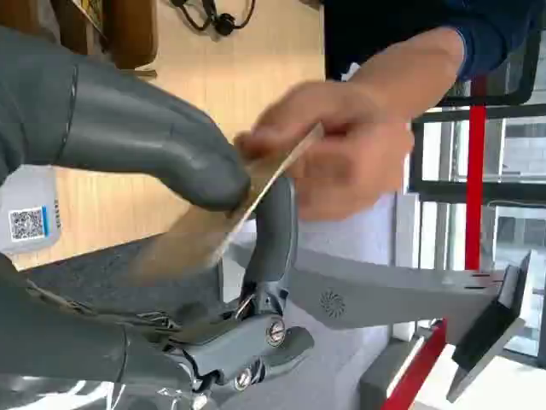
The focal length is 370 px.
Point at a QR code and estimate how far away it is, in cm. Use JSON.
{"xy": [26, 218], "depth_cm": 26.3}
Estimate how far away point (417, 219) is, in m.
3.21
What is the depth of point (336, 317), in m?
1.29
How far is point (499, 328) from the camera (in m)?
0.87
